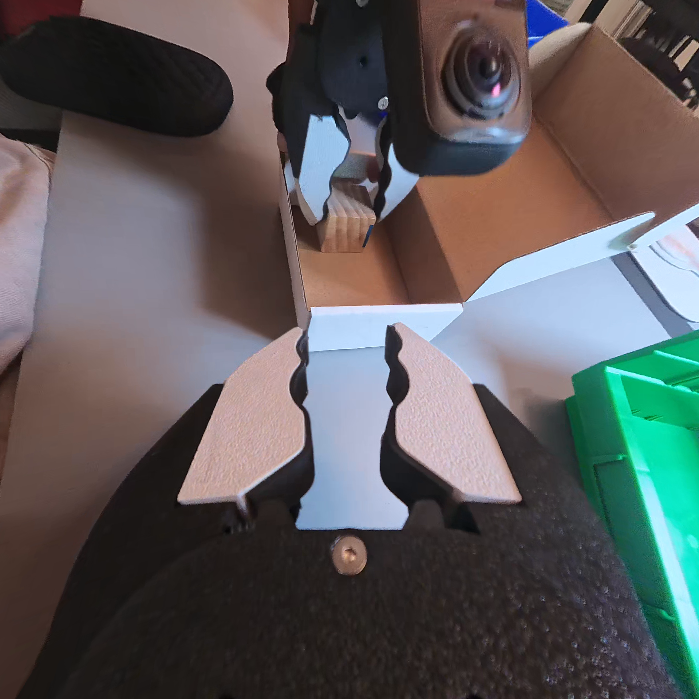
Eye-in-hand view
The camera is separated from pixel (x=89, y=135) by 253 mm.
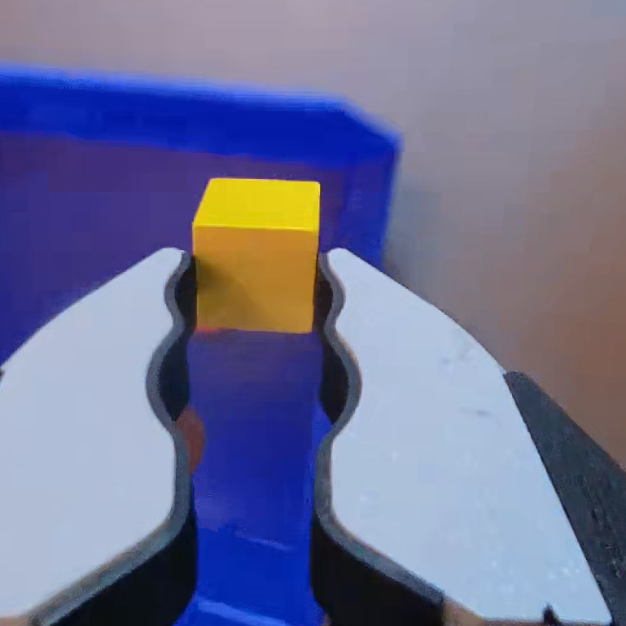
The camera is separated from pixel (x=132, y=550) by 68 mm.
